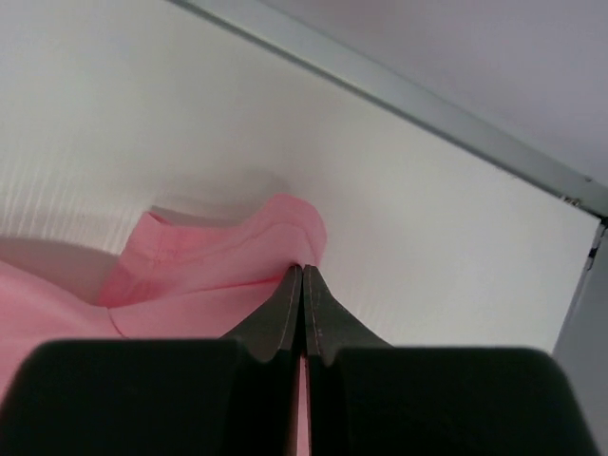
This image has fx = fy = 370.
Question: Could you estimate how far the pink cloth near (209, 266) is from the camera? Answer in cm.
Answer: It's roughly 20.6 centimeters from the lens.

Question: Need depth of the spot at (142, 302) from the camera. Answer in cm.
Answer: Somewhere near 20.6 centimeters.

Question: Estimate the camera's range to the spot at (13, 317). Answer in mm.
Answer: Close to 191 millimeters.

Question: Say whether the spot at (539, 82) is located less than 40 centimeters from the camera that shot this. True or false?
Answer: true

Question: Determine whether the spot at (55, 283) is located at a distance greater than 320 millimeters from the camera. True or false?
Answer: false

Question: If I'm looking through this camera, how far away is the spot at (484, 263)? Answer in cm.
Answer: Roughly 27.4 centimeters from the viewpoint.

